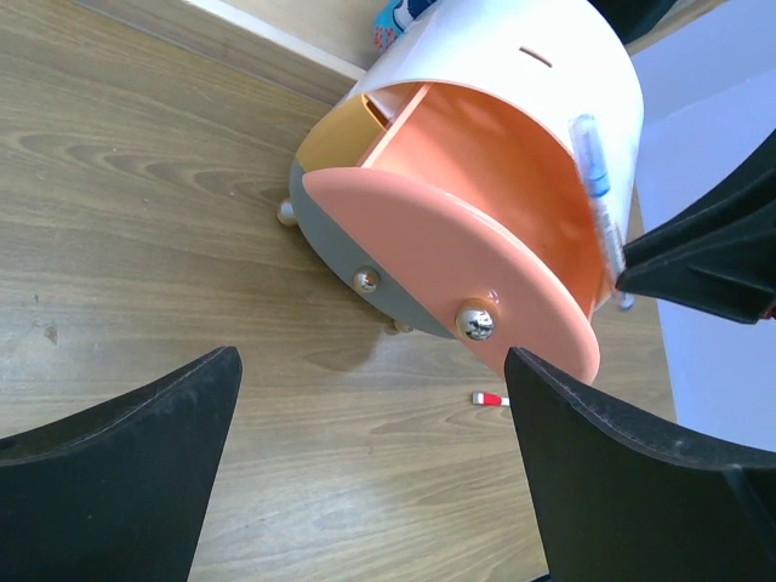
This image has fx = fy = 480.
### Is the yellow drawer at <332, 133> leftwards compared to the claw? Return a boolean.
true

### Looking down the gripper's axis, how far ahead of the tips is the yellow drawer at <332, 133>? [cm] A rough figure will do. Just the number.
19

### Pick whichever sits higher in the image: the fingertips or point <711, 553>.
the fingertips

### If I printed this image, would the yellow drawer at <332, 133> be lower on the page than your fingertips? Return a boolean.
false

